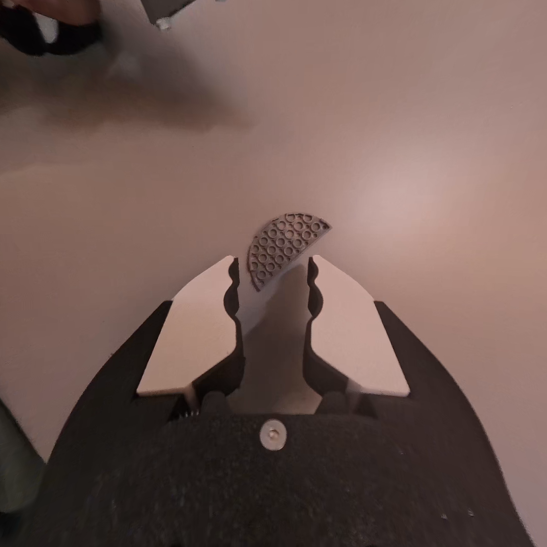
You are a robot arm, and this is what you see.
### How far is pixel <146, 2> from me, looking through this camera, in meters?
0.10m.

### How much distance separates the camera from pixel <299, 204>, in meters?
0.16m.

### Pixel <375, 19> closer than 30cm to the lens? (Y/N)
Y.

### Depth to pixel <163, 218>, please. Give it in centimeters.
16cm.

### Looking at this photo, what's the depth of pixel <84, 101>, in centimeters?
17cm.

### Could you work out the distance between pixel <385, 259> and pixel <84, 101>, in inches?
9in.

